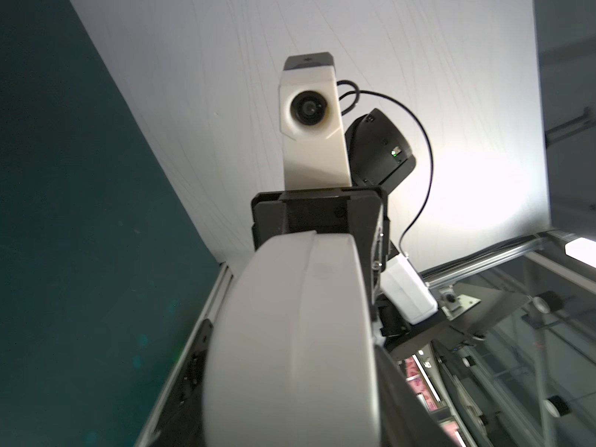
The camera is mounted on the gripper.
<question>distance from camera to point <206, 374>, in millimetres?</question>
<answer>71 millimetres, roughly.</answer>
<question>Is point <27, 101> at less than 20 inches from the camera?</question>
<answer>yes</answer>
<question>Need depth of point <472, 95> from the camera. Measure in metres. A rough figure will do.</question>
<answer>Approximately 0.60 metres.</answer>
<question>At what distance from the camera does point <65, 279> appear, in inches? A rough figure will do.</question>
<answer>Its depth is about 11 inches.</answer>
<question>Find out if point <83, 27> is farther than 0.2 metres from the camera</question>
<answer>yes</answer>
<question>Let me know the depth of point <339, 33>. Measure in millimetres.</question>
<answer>Roughly 543 millimetres from the viewpoint.</answer>
